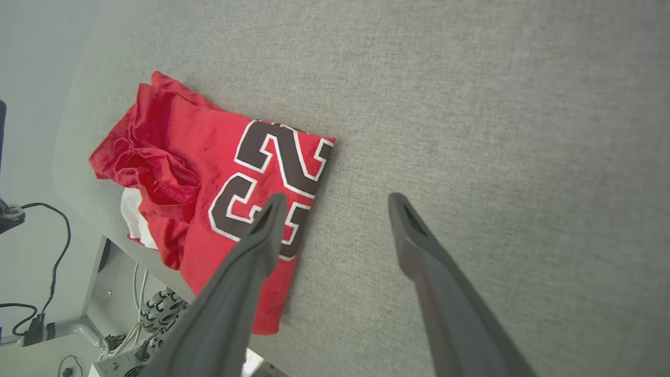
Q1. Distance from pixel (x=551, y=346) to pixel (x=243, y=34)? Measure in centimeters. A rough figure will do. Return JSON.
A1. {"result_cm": 33}

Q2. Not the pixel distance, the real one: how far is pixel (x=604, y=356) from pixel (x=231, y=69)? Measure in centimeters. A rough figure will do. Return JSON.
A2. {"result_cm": 34}

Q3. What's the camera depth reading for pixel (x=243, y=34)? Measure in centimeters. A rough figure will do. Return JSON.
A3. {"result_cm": 25}

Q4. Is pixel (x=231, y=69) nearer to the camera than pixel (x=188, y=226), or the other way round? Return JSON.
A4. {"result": "pixel (x=188, y=226)"}

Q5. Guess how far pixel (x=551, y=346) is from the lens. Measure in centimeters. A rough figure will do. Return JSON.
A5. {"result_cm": 13}

